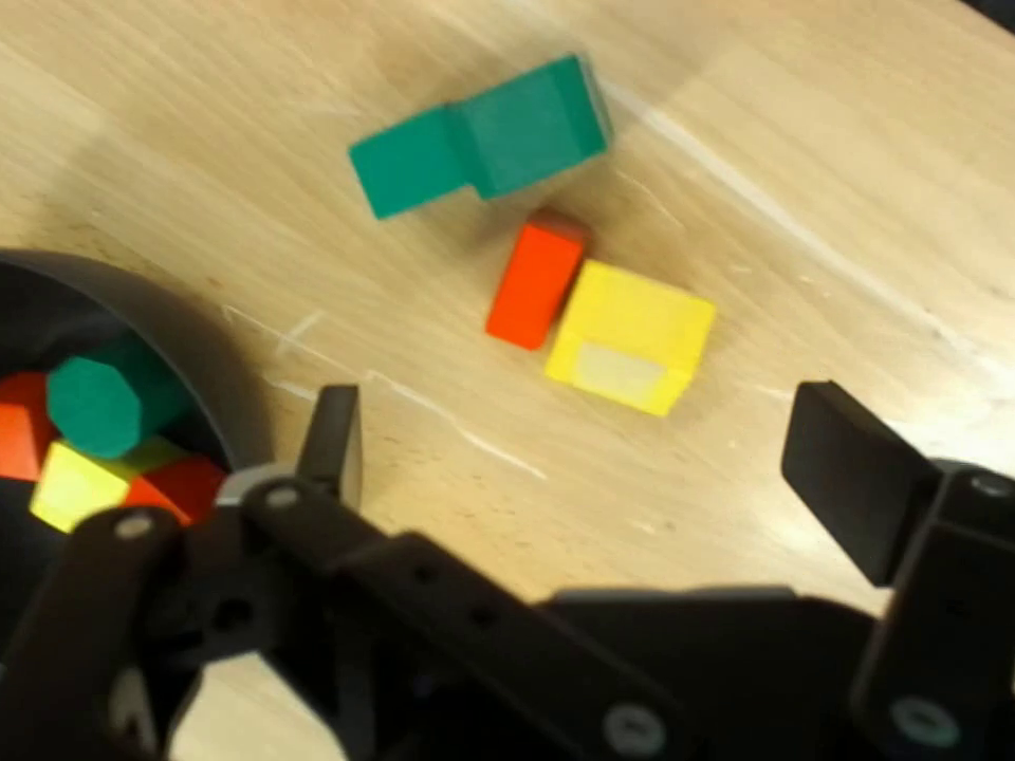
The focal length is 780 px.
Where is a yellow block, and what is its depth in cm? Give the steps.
Location: (632, 334)
Edges: (563, 315), (698, 362)
Span in pixels = √((698 − 563)² + (362 − 315)²) = 143 px
Physical span ≈ 4.0 cm
Distance = focal length × physical span / span in pixels = 780 × 4.0 / 143 = 21.8 cm
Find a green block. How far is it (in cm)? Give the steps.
Location: (121, 397)
Edges: (83, 354), (144, 439)
Span in pixels = √((144 − 83)² + (439 − 354)²) = 105 px
Physical span ≈ 3.6 cm
Distance = focal length × physical span / span in pixels = 780 × 3.6 / 105 = 26.7 cm
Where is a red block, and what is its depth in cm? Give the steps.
Location: (12, 431)
Edges: (2, 380), (20, 479)
Span in pixels = √((20 − 2)² + (479 − 380)²) = 101 px
Physical span ≈ 3.9 cm
Distance = focal length × physical span / span in pixels = 780 × 3.9 / 101 = 30.1 cm
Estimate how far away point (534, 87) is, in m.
0.201
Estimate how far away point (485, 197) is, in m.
0.216
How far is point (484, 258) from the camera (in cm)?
26.4
